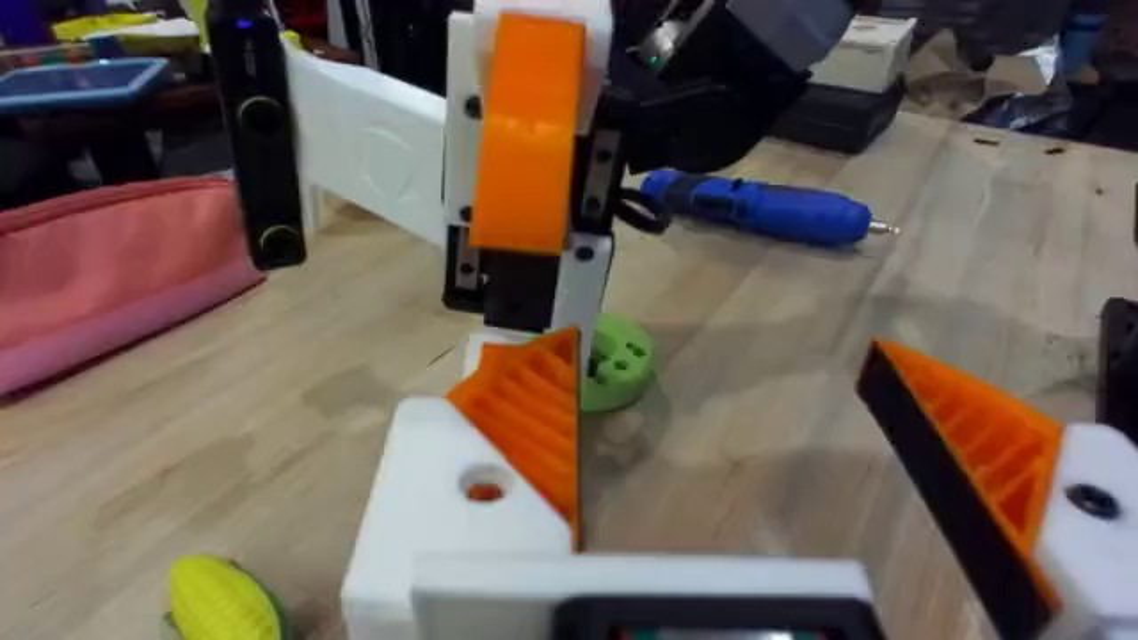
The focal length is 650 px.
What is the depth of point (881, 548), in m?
0.331
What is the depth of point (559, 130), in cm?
15.4
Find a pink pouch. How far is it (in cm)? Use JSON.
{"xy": [125, 256], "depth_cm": 46.3}
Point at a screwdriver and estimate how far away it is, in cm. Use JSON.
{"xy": [811, 216], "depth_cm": 55.4}
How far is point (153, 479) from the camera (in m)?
0.371
